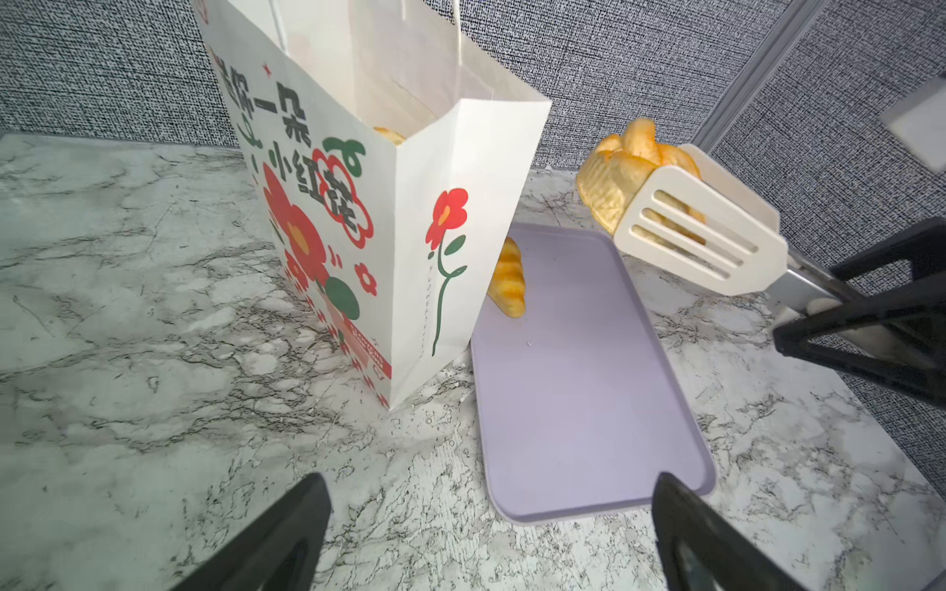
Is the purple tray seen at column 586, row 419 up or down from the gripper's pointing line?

Down

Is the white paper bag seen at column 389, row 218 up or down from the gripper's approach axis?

Up

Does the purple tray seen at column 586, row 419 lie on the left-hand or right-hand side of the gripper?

Right

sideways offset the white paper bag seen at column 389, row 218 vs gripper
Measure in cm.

Left by 4.4 cm

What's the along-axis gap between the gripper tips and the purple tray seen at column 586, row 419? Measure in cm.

~21.8 cm

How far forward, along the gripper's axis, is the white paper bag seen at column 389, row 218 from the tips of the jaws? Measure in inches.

~3.7 in

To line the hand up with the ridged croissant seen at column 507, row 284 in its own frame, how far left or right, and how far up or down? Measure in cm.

Right by 3.1 cm, then down by 8.0 cm

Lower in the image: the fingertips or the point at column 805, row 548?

The point at column 805, row 548

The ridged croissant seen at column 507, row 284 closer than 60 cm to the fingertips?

Yep

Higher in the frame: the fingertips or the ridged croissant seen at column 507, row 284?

The ridged croissant seen at column 507, row 284

